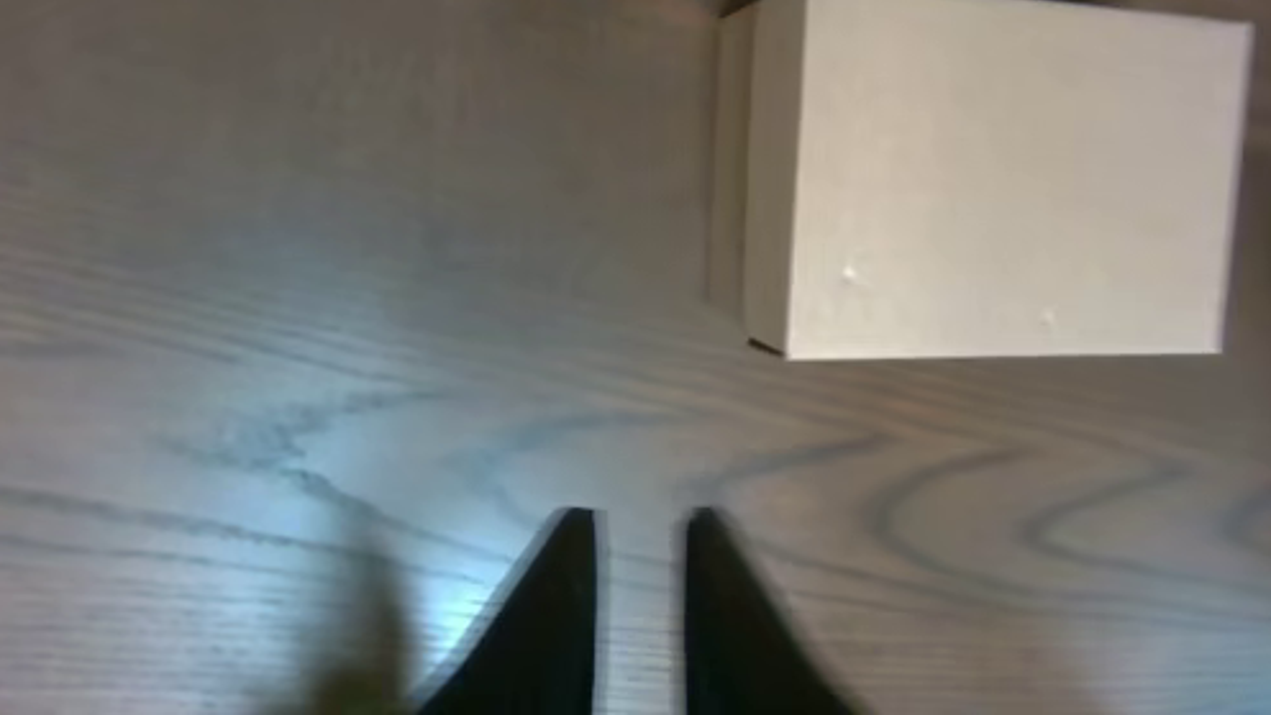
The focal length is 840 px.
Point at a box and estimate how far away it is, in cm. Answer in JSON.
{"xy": [977, 152], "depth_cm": 30.5}
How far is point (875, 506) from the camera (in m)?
0.430
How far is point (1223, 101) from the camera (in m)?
0.330
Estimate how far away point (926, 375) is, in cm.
42.9
